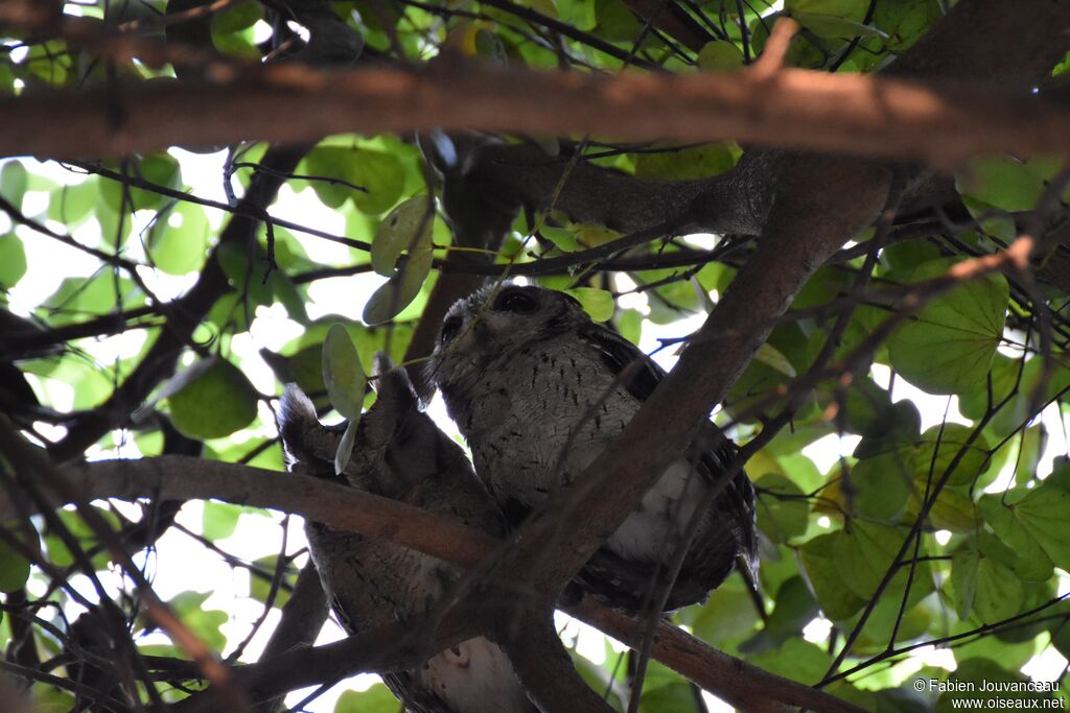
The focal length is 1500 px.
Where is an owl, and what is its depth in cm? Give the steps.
Location: (566, 422)
Edge pixels: (454, 307), (723, 579)
Size in the image = sqrt((723 - 454)**2 + (579 - 307)**2) = 383 px
True size ~ 19.0 cm
Depth = focal length * true size / size in the image = 1500 * 19.0 / 383 = 74.4 cm
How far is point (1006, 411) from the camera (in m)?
0.743
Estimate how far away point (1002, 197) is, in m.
0.562
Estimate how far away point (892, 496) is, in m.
0.703
